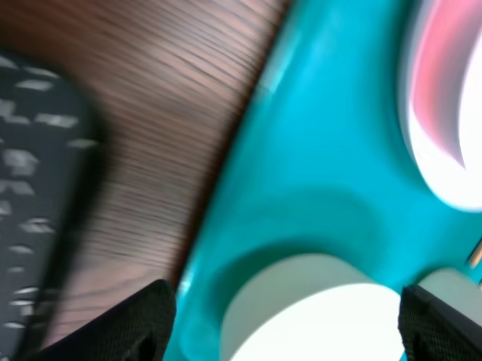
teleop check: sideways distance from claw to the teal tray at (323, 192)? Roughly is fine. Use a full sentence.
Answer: The left-right offset of the teal tray with respect to the end effector is 2 centimeters to the right.
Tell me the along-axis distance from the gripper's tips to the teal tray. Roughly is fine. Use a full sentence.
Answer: Measured along the approach axis, the fingertips are short of the teal tray by 10 centimeters.
